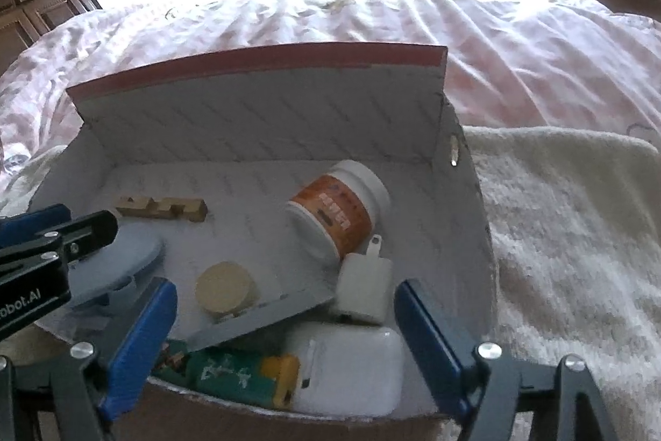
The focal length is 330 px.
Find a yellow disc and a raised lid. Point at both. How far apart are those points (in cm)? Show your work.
Yellow disc: at (226, 287), depth ≈ 16.5 cm
Raised lid: at (243, 57), depth ≈ 17.6 cm
Offset in the image plane ≈ 12.7 cm
Depth offset = 17.6 - 16.5 = 1.1 cm
Total distance = √(offset in the image plane² + depth offset²) = √(12.7² + 1.1²) = 12.7 cm
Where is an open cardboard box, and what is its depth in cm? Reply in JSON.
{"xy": [469, 203], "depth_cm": 13.5}
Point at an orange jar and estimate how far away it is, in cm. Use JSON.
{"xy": [341, 211], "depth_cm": 15.3}
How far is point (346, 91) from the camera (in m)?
0.179
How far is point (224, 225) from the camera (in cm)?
20.7
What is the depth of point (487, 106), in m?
0.238
